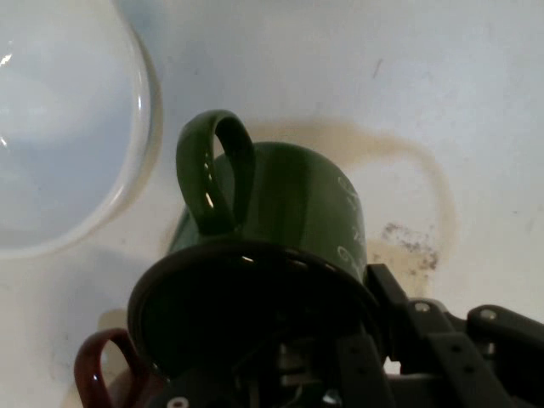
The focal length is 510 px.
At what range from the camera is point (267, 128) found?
285 millimetres

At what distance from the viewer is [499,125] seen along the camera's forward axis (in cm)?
27.0

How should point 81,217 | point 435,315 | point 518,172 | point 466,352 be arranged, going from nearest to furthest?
1. point 466,352
2. point 435,315
3. point 518,172
4. point 81,217

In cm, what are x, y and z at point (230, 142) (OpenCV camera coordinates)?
(-1.4, -2.1, 17.7)

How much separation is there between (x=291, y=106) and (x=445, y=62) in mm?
83

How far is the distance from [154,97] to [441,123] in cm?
15.8

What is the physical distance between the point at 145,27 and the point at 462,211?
0.656 feet

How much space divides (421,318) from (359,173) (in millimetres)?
157

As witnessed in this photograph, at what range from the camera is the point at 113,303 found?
0.312m

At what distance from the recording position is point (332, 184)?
18.2cm

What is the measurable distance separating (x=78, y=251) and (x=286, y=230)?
0.205 metres

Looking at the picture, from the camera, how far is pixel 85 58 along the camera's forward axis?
0.288 meters

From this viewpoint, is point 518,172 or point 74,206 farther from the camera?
point 74,206

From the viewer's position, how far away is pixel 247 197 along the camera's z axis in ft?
0.516

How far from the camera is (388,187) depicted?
11.06 inches

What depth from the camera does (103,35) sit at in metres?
0.280

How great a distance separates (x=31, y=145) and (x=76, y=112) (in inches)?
1.34

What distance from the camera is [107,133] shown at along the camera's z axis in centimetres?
29.3

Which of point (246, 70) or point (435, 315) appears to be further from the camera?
point (246, 70)

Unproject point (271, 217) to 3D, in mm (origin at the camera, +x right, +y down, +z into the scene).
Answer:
(0, 4, 149)

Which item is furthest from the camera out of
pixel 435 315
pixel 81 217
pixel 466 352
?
pixel 81 217

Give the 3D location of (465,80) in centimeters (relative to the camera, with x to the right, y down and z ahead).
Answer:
(10.0, -6.4, 26.9)

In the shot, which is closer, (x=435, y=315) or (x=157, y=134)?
(x=435, y=315)
